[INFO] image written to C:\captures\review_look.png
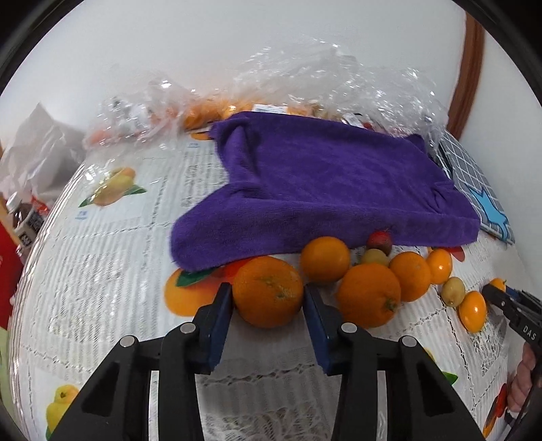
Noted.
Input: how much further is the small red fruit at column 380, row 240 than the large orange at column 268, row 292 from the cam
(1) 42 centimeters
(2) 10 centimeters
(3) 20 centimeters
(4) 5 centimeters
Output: (4)
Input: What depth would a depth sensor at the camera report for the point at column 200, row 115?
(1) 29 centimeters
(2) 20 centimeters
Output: (1)
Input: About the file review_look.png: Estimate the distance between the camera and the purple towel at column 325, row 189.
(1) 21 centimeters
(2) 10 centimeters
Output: (1)
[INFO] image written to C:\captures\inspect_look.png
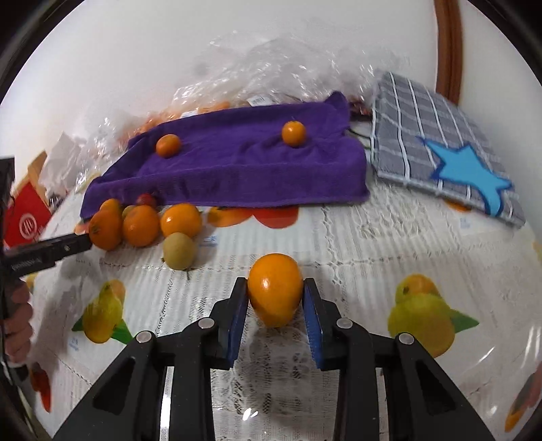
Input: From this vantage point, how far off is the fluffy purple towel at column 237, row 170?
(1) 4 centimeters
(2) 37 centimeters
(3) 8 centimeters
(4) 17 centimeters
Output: (4)
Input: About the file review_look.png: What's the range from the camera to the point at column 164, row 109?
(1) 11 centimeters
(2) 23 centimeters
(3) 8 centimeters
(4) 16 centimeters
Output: (2)
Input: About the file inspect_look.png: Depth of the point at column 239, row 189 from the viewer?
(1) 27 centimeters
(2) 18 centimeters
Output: (2)
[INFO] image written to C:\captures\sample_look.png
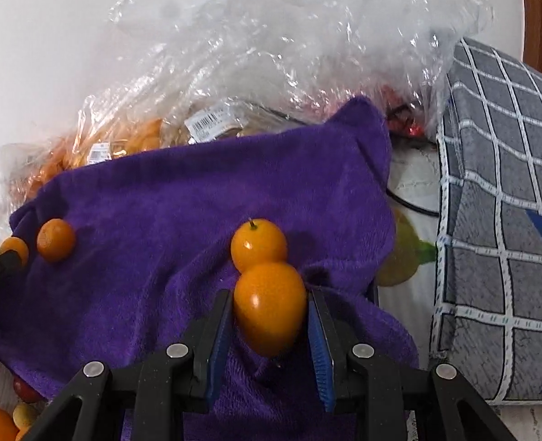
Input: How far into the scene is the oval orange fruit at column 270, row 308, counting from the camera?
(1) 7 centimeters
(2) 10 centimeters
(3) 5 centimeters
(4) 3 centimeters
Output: (2)
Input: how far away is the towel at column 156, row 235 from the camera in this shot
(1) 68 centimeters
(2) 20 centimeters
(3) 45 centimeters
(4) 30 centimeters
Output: (2)
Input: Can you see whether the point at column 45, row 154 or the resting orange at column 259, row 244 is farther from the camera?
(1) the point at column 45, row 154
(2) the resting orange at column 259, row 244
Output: (1)
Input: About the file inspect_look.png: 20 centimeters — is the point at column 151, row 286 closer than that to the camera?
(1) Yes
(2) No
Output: (1)
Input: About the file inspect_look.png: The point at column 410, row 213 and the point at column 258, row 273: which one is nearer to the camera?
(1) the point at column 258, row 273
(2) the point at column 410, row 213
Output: (1)
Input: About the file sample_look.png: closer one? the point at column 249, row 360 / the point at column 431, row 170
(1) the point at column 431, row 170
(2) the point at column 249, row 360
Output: (2)
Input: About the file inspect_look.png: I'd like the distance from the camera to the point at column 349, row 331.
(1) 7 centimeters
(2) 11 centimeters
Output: (1)
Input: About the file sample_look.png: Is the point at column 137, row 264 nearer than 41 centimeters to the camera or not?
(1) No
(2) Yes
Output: (2)
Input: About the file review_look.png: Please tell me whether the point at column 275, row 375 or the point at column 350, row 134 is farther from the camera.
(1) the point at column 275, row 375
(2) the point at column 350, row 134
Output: (2)
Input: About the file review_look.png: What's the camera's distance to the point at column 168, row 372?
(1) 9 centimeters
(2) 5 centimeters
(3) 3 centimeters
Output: (2)
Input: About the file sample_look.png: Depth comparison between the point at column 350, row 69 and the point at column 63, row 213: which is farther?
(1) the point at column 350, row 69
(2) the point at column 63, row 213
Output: (2)
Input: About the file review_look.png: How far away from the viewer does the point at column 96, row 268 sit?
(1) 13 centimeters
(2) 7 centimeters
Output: (1)
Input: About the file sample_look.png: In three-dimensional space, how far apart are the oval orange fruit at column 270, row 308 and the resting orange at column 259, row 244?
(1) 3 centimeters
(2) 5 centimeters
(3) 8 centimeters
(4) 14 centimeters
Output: (2)
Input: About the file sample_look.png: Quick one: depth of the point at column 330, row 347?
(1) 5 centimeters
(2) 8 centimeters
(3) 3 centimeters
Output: (2)
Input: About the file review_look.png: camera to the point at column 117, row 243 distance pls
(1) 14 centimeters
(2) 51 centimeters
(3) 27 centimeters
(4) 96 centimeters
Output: (1)
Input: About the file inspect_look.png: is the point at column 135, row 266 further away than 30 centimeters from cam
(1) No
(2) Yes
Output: (1)
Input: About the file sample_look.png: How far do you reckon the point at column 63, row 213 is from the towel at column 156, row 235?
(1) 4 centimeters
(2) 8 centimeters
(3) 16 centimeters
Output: (3)
